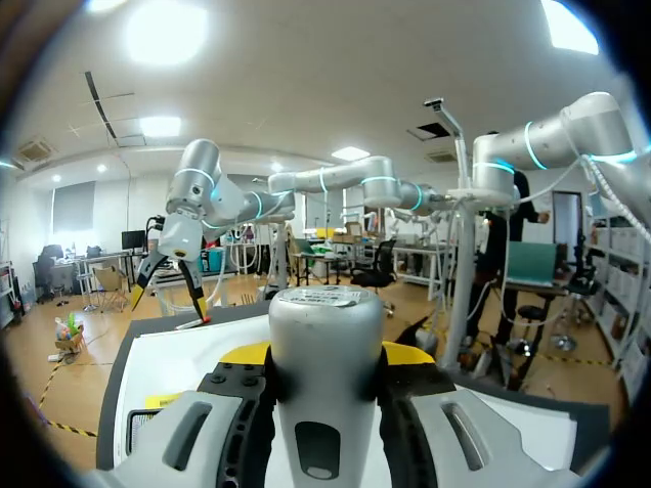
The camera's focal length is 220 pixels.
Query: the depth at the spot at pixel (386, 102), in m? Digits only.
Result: 2.232
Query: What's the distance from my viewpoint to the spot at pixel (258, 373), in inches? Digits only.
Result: 2.8
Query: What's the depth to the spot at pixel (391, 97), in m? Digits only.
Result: 2.104
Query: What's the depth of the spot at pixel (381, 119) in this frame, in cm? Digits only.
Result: 268.6
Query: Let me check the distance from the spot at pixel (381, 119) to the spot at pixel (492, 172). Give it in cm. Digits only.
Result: 283.7
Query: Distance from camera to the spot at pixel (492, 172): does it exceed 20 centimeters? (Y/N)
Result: Y.
